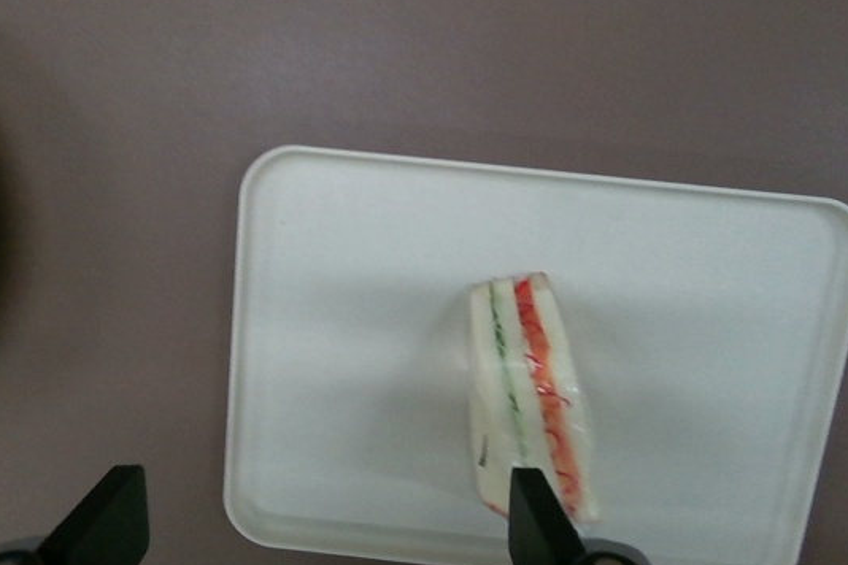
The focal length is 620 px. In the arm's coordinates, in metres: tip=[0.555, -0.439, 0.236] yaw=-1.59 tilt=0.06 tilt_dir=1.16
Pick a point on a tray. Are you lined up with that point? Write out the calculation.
Tray: at (342, 302)
Spot straight below the gripper: (377, 308)
Error right in the image ~ -0.023 m
Error up in the image ~ 0.004 m
Image right, in the arm's axes = (cos(yaw), sin(yaw)) = (cos(-1.59), sin(-1.59)) = (-0.019, -1.000)
Image up, in the arm's axes = (-sin(yaw), cos(yaw)) = (1.000, -0.019)
Move = error right * image right + error up * image up = -0.023 * (-0.019, -1.000) + 0.004 * (1.000, -0.019) = (0.004, 0.023) m
Goal = tip + move = (0.555, -0.439) + (0.004, 0.023) = (0.559, -0.416) m
Length of the move = sqrt(0.004**2 + 0.023**2) = 0.023 m
Lined up (within 0.02 m)? 0.023 >= 0.02, so no
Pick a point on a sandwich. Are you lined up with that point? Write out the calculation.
Sandwich: at (534, 397)
Spot straight below the gripper: (377, 308)
Error right in the image ~ 0.088 m
Error up in the image ~ -0.037 m
Image right, in the arm's axes = (cos(yaw), sin(yaw)) = (cos(-1.59), sin(-1.59)) = (-0.019, -1.000)
Image up, in the arm's axes = (-sin(yaw), cos(yaw)) = (1.000, -0.019)
Move = error right * image right + error up * image up = 0.088 * (-0.019, -1.000) + (-0.037) * (1.000, -0.019) = (-0.039, -0.087) m
Goal = tip + move = (0.555, -0.439) + (-0.039, -0.087) = (0.516, -0.526) m
Length of the move = sqrt((-0.039)**2 + (-0.087)**2) = 0.095 m
Lined up (within 0.02 m)? 0.095 >= 0.02, so no
